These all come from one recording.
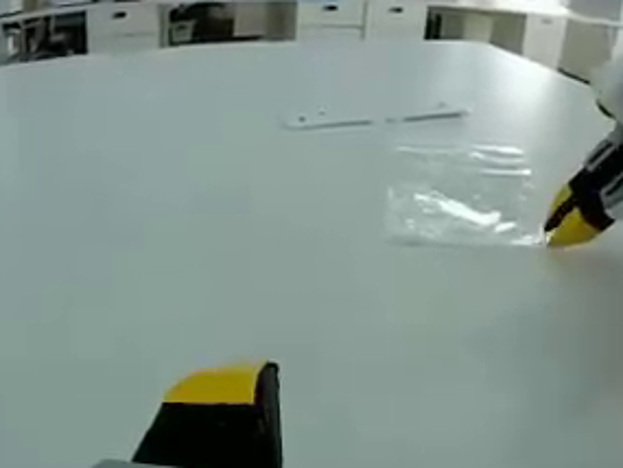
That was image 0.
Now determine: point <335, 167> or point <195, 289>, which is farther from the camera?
Point <335, 167>
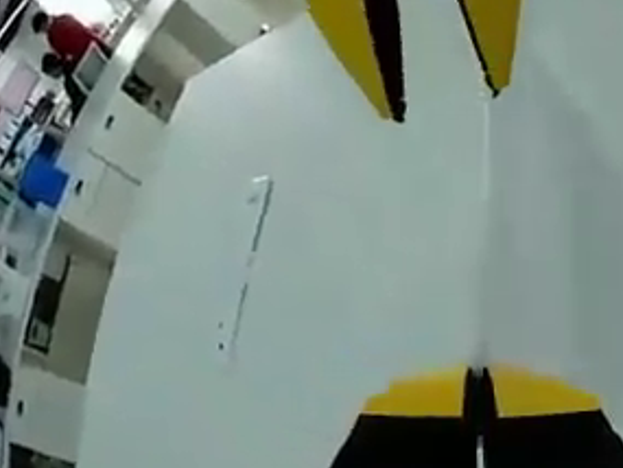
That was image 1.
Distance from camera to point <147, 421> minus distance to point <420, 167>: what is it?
Approximately 231 millimeters
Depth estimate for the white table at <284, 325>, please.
Approximately 581 millimeters
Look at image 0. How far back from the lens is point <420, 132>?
Approximately 626 millimeters
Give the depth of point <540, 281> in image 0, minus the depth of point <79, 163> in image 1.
-1937 millimeters
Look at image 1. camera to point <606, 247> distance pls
Approximately 329 millimeters
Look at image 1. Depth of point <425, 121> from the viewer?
Approximately 545 millimeters
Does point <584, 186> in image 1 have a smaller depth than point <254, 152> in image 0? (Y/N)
Y
